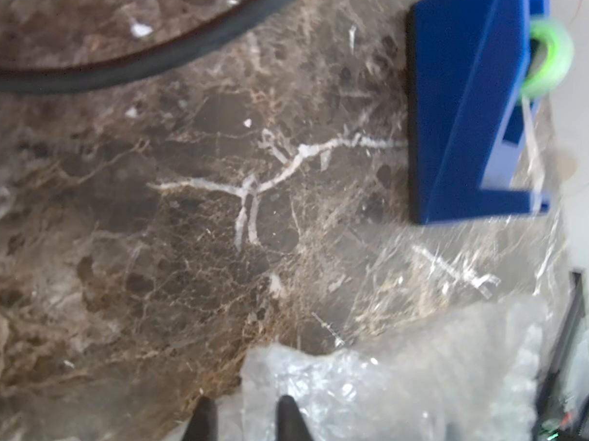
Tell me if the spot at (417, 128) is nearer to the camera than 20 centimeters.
No
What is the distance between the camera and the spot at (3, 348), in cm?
8.8 centimeters.
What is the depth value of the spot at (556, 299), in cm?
Close to 52.7 centimeters.
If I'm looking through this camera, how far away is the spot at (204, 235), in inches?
About 5.4 inches.
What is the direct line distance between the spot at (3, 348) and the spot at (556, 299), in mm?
My estimate is 639 millimeters.
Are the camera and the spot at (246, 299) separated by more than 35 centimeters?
No
